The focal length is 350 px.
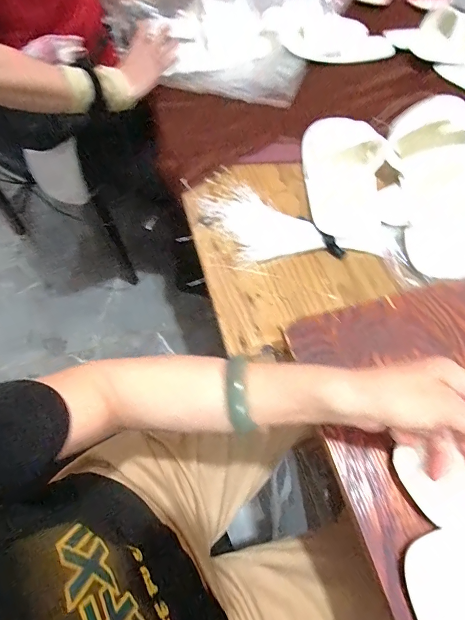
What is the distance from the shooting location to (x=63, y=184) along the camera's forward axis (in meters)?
0.824

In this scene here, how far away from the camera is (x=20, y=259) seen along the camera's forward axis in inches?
49.43

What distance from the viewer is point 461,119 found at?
1.758 feet

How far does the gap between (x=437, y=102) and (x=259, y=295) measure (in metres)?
0.435

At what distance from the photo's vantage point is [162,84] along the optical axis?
670 mm

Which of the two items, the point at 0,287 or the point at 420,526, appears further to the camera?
the point at 0,287

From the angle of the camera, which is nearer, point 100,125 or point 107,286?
point 100,125

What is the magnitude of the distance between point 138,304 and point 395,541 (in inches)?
40.70

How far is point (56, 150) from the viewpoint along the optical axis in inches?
27.97

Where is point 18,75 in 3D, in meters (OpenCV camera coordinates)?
(-0.323, -0.354, 0.524)

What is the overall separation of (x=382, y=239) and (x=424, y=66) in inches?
19.79

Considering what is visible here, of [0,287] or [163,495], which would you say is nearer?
[163,495]

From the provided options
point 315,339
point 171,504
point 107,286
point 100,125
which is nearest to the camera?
point 315,339

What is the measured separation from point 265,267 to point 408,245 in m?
0.199

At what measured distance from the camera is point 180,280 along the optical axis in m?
1.166

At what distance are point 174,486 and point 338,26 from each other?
955mm

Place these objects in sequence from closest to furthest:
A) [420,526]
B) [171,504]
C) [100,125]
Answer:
[420,526] → [171,504] → [100,125]

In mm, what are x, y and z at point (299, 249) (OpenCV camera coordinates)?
(94, -84, 487)

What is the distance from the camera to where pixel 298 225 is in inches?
19.74

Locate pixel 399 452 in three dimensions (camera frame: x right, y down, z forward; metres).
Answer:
(0.141, 0.121, 0.294)

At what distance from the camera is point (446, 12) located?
76.3 cm

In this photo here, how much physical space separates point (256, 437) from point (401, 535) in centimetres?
24.4

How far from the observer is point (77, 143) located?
0.709 metres
